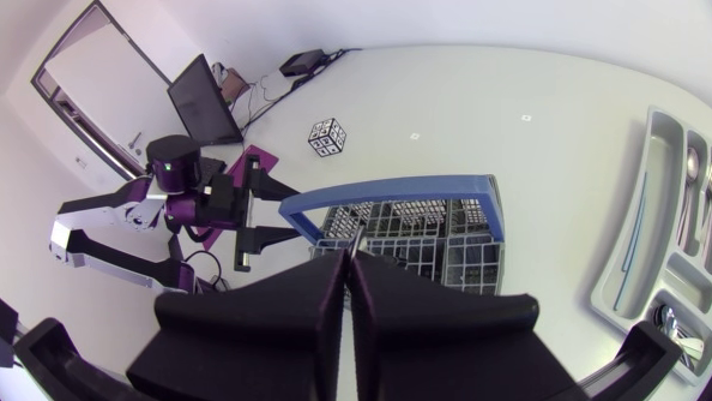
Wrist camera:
Relative to the camera, the surface at <350, 77> is deeper than the surface at <489, 163> by 42 centimetres.
Relative to the camera, the surface at <277, 78> is deeper than the surface at <320, 113> by 46 centimetres.
The camera depth at the surface at <541, 55> is 48 centimetres.
From the viewpoint of this photo, the surface at <457, 96> is 55 centimetres away.
The distance from the camera to the surface at <524, 78> is 47 centimetres.
